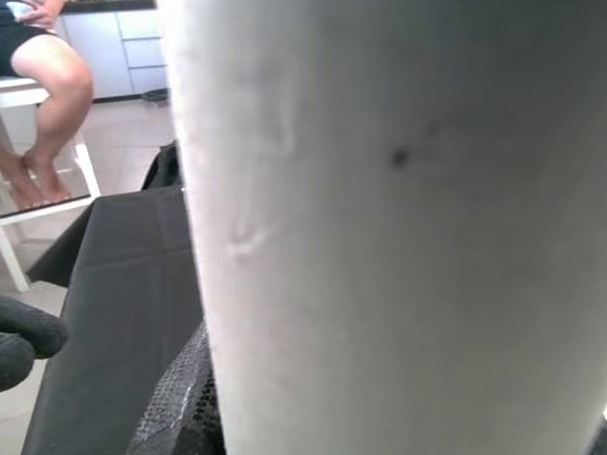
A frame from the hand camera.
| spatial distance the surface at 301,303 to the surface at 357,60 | 29 mm. |
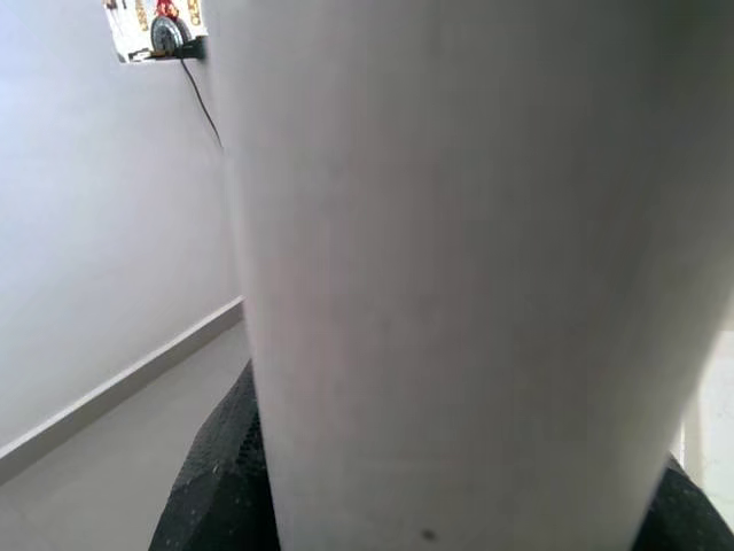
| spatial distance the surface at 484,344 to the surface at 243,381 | 39 mm. |
